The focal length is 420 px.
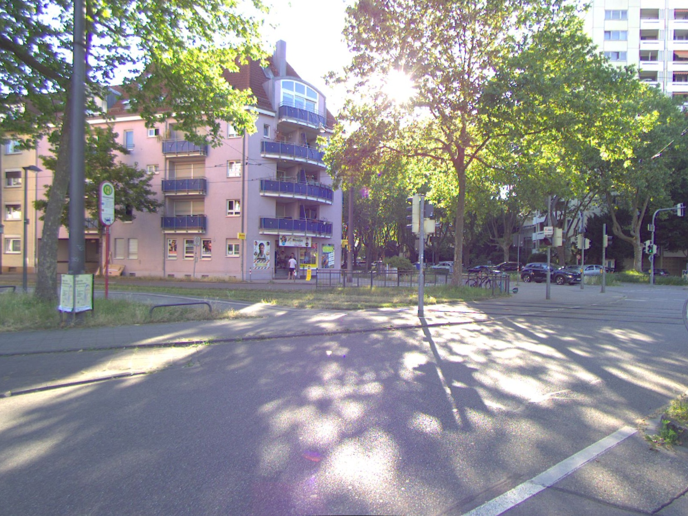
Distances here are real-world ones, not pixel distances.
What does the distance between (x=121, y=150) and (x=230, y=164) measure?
9576mm

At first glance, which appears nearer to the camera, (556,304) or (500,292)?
(556,304)

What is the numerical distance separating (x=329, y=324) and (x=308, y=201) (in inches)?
1030

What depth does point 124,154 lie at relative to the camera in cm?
3401

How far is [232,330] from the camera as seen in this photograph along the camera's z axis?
29.9ft

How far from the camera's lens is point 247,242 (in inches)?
1223

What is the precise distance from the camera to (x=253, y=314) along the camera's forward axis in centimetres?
1205

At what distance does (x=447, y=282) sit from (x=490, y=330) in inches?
444

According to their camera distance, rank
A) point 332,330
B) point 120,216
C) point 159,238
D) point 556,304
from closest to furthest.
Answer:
1. point 332,330
2. point 556,304
3. point 120,216
4. point 159,238

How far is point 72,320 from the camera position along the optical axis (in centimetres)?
1029

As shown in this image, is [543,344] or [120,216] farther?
[120,216]

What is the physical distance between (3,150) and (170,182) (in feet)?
59.4

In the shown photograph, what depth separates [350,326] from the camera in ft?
31.9

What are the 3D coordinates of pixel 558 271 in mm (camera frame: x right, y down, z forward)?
(15311, 894, 29742)

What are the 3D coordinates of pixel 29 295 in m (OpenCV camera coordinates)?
(-8.76, 1.01, 12.10)

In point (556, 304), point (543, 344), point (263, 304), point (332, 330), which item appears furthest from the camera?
point (556, 304)

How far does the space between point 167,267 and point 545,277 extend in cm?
2837

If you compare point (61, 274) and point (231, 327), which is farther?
point (61, 274)

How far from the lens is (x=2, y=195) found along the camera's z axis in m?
37.9

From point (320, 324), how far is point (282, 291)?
9228mm

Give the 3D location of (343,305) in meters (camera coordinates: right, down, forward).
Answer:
(-0.01, 1.54, 14.24)

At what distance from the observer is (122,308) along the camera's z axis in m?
11.6

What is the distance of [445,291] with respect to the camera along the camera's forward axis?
63.1 ft
